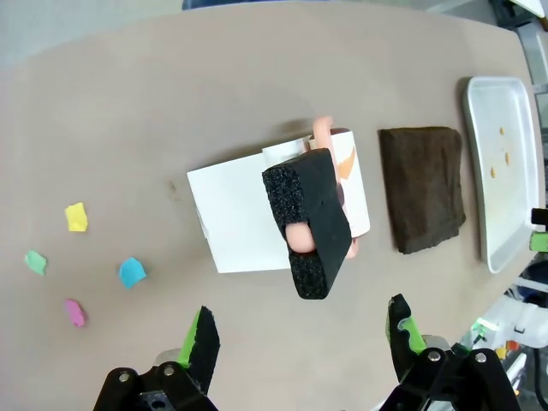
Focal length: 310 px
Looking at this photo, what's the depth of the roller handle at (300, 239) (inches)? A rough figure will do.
7 inches
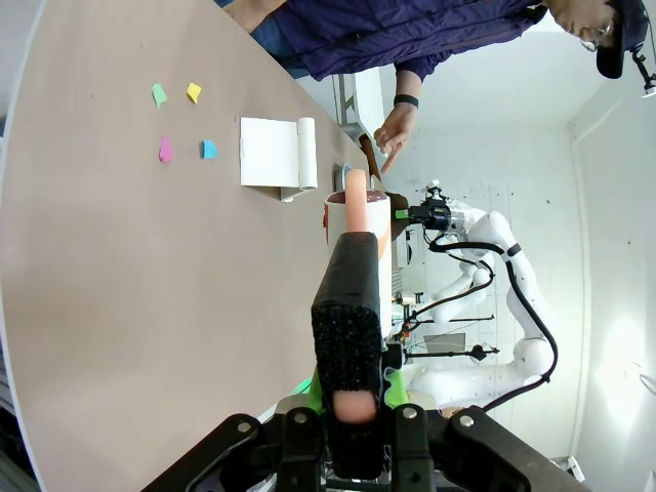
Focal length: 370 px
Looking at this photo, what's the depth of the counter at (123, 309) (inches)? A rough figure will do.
12 inches
